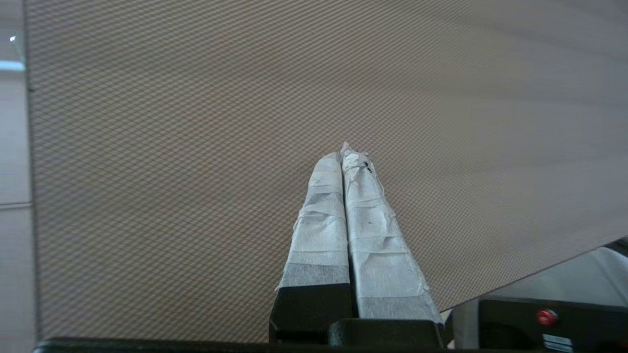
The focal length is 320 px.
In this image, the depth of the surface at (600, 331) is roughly 49.3 cm.
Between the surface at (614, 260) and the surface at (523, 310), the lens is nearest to the surface at (614, 260).
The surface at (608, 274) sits 47.7 cm from the camera.
